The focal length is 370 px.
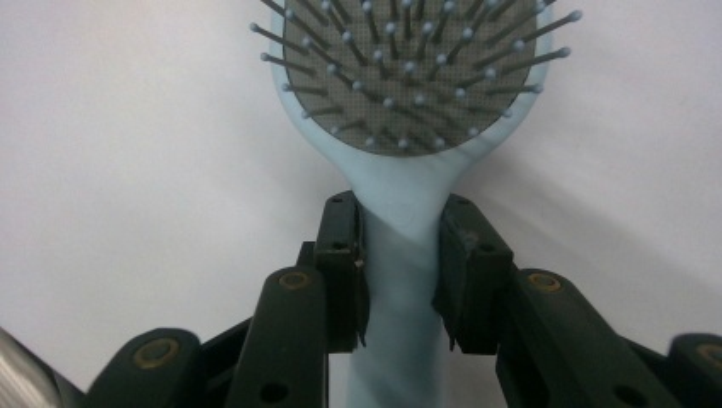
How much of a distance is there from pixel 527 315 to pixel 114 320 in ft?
0.458

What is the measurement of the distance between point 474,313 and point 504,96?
48 millimetres

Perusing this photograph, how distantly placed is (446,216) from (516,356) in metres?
0.034

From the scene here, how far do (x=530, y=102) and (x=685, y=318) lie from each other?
101 mm

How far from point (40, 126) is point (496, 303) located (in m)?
0.168

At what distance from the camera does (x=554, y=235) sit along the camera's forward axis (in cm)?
12.6

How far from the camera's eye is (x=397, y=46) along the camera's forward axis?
8.1cm

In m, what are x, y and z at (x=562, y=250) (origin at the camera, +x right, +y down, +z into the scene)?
(0.069, 0.016, 0.125)

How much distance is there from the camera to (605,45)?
12.6 cm

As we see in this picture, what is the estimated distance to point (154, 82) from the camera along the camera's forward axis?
13.6cm

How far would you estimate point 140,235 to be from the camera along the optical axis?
134mm

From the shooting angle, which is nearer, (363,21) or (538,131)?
(363,21)

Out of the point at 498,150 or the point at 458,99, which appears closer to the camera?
the point at 458,99

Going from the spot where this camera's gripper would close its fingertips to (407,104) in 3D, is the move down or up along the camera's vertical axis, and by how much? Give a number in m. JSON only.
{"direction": "up", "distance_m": 0.031}

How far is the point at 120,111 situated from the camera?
0.447 ft

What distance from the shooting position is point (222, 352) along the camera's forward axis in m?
0.065

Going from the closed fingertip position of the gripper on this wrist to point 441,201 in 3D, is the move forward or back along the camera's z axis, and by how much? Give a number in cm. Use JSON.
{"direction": "back", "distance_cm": 2.2}

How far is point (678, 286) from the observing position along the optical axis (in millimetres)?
123

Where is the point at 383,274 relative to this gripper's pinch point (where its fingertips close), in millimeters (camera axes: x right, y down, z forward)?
(-3, 9, -21)

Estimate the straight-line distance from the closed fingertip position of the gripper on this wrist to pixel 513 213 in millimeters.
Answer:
46

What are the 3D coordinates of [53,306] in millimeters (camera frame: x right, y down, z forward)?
(-113, 38, 136)

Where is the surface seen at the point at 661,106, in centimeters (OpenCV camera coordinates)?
(10.3, -3.4, 12.5)

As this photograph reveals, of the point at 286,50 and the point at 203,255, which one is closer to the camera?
the point at 286,50

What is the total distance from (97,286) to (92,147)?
2.04 inches

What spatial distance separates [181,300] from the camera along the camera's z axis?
13.3 centimetres
